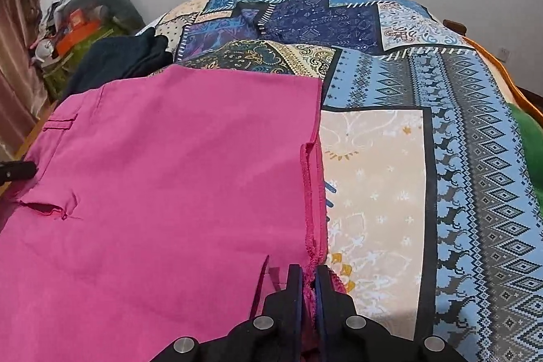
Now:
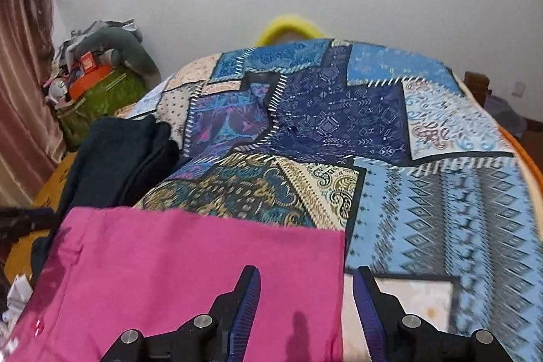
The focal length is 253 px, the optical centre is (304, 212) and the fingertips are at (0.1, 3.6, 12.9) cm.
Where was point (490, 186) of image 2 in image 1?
[453, 63]
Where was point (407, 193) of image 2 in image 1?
[378, 64]
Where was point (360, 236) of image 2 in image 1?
[336, 86]
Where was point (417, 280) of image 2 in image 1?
[390, 109]
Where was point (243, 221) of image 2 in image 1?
[234, 70]
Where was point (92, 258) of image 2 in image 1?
[84, 121]
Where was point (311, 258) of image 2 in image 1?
[292, 94]
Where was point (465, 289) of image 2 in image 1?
[437, 115]
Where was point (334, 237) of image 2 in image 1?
[313, 80]
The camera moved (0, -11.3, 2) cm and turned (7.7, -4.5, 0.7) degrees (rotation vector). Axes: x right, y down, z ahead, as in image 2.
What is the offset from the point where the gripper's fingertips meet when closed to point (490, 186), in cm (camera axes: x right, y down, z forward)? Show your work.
In image 1: (453, 63)
Lens distortion: too large to triangulate
Estimated depth ≈ 19.4 cm
Right of the camera ≈ 17.9 cm
Down from the camera ≈ -2.5 cm
From the fingertips = (right, down, depth) − fingertips = (17.9, -2.5, 19.4) − (0.1, 3.6, 12.9) = (17.8, -6.1, 6.5) cm
Would closing now pinch that exact spot? no
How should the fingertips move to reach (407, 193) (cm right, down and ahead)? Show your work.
In image 1: (378, 64)
Lens distortion: too large to triangulate
Estimated depth ≈ 23.0 cm
Right of the camera ≈ 9.9 cm
Down from the camera ≈ -1.9 cm
From the fingertips = (right, down, depth) − fingertips = (9.9, -1.9, 23.0) − (0.1, 3.6, 12.9) = (9.8, -5.5, 10.1) cm
Would closing now pinch that exact spot? no
